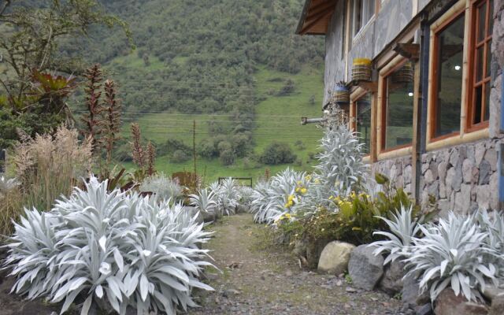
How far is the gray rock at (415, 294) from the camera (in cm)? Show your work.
Edges: (412, 276), (412, 307)
Real span ≈ 24.3 cm
Apparent span = 307 - 276 = 31 px
Focal length ≈ 410 px
Distance = focal length × real span / apparent span = 410 × 24.3 / 31 = 321.4 cm
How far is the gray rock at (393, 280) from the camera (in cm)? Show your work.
Edges: (400, 261), (388, 294)
Real span ≈ 28.9 cm
Apparent span = √((400 - 388)² + (294 - 261)²) = 35 px
Distance = focal length × real span / apparent span = 410 × 28.9 / 35 = 338.5 cm
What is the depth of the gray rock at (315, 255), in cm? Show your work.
Edges: (324, 239), (309, 267)
Real span ≈ 33.6 cm
Apparent span = √((324 - 309)² + (267 - 239)²) = 32 px
Distance = focal length × real span / apparent span = 410 × 33.6 / 32 = 430.5 cm
